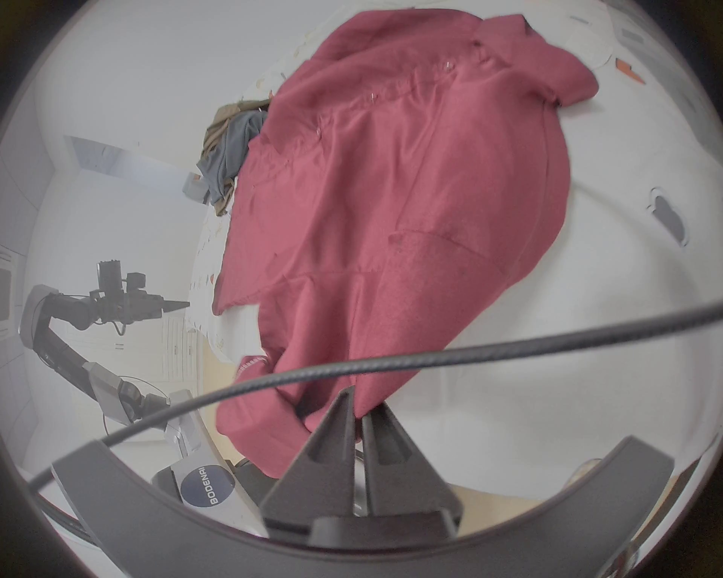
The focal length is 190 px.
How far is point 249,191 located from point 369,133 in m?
0.324

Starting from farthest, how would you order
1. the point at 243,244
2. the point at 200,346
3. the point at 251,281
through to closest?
the point at 200,346 > the point at 243,244 > the point at 251,281

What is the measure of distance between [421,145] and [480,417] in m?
0.185

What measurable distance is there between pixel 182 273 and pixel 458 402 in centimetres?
356.8

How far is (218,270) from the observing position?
44.5 centimetres

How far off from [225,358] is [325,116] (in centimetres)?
52.2

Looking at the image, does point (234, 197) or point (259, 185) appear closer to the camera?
point (259, 185)

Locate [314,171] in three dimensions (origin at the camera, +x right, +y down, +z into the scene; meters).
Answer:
(-0.055, -0.140, 0.206)

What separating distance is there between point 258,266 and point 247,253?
2.63 inches

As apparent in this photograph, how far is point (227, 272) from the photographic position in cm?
34.0

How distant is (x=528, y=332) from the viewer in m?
0.082

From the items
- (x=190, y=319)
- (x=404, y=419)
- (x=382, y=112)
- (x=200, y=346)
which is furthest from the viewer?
(x=200, y=346)

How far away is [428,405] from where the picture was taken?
11.0 centimetres

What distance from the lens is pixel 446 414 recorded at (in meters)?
0.102

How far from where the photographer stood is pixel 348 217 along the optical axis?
0.155 m

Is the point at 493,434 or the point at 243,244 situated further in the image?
the point at 243,244

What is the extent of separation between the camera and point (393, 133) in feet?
0.454

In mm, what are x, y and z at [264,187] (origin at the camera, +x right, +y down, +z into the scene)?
(-167, -178, 295)

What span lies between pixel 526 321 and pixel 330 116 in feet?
0.990

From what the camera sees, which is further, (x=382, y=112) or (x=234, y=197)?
(x=234, y=197)

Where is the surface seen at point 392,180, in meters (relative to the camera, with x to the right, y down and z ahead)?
(0.024, -0.083, 0.136)

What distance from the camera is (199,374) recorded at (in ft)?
6.023

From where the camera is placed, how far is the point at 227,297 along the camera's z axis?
306 millimetres
